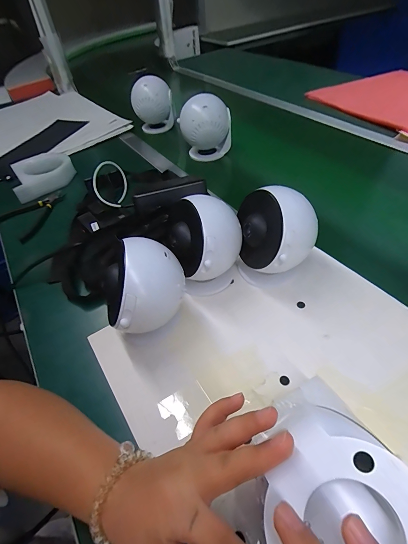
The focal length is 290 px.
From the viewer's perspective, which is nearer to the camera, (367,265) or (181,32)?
(367,265)

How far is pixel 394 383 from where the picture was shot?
30.7cm

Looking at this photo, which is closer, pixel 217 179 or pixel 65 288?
pixel 65 288

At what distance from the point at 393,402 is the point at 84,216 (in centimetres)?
50.4

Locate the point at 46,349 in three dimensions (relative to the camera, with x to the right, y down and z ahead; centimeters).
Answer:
(-21.6, 10.6, 39.5)

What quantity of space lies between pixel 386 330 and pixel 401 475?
22.2 cm

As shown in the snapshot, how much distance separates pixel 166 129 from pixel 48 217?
17.85 inches

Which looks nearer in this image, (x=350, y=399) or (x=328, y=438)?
(x=328, y=438)

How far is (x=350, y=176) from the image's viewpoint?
4.832 ft

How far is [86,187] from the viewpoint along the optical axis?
1.957ft

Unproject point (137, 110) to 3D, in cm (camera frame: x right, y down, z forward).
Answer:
(-17.3, -42.0, 78.0)

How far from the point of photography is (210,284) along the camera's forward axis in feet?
1.368

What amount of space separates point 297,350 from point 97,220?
37.0 centimetres

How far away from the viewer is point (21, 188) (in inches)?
24.29

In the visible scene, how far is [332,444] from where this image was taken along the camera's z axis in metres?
0.160

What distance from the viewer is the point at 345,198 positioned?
1530mm

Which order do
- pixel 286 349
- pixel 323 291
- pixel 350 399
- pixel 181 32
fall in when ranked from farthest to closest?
pixel 181 32
pixel 323 291
pixel 286 349
pixel 350 399

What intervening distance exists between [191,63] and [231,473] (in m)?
1.598

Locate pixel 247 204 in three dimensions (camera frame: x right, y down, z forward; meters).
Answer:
(0.055, -0.086, 0.381)

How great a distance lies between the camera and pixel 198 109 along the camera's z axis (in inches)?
24.09

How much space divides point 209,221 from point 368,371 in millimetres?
242

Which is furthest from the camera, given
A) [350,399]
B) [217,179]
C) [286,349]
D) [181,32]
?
[181,32]

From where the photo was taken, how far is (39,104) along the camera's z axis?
1124mm
